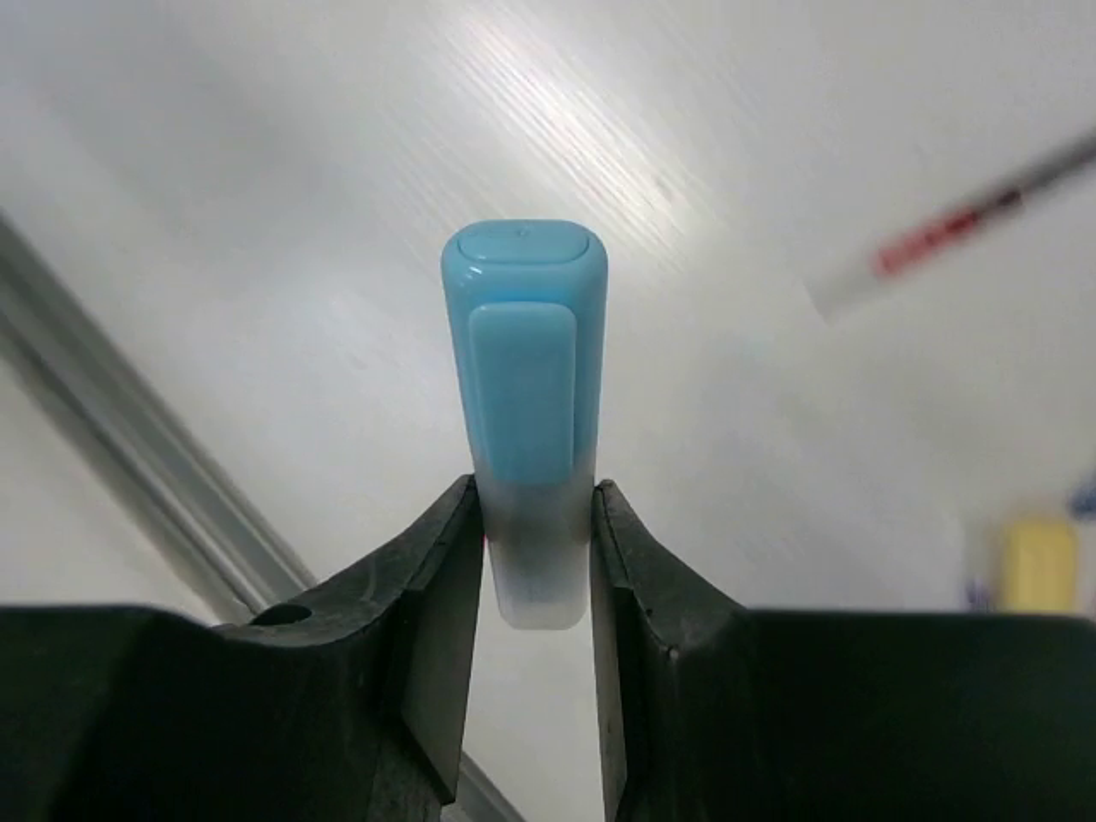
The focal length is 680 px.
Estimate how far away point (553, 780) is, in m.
0.353
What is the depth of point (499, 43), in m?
0.304
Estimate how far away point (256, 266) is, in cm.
35.3
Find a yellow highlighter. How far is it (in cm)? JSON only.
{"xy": [1040, 547], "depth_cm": 26.5}
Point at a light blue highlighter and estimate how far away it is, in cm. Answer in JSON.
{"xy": [526, 281], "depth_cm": 8.8}
